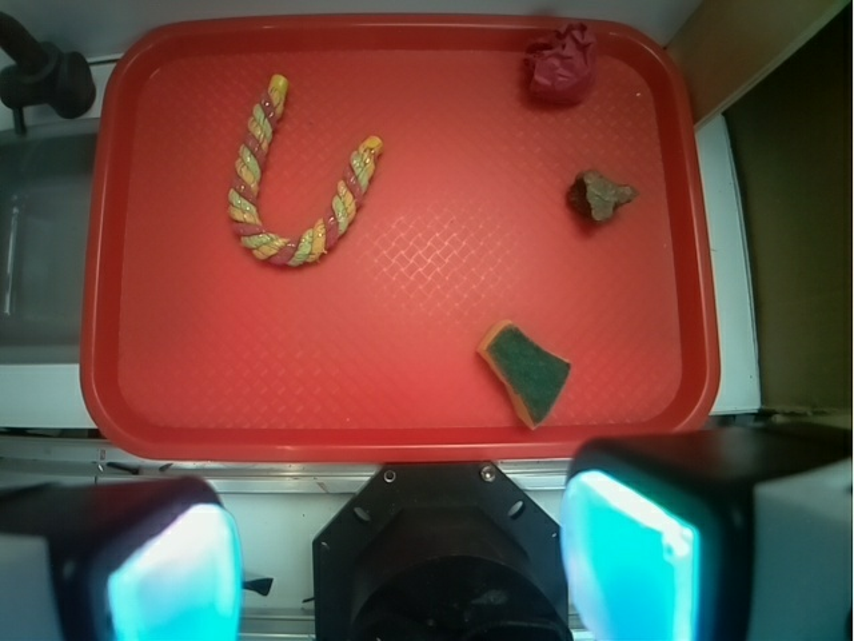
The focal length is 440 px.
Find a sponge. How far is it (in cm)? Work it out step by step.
Position in the image: (525, 371)
Edge pixels: (479, 346), (557, 400)
Size in pixels = √((557 - 479)² + (400 - 346)²) = 95 px
Physical size ≈ 5.7 cm
Distance = focal length × physical size / size in pixels = 440 × 5.7 / 95 = 26.4 cm
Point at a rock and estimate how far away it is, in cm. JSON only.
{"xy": [601, 195], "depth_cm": 27.8}
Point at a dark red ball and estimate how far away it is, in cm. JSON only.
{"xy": [562, 63], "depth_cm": 27.9}
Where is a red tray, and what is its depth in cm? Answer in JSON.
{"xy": [400, 441], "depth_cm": 28.0}
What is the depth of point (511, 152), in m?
0.310
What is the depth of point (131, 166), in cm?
30.3
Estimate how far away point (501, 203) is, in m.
0.305
